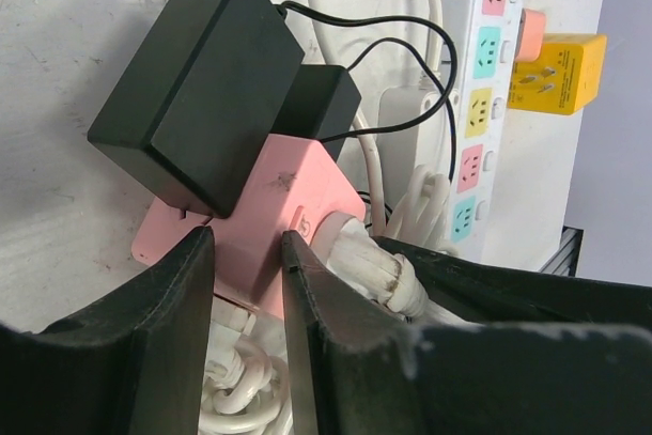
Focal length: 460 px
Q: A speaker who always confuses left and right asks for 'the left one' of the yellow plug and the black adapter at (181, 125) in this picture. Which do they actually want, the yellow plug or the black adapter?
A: the yellow plug
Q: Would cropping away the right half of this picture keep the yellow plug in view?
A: no
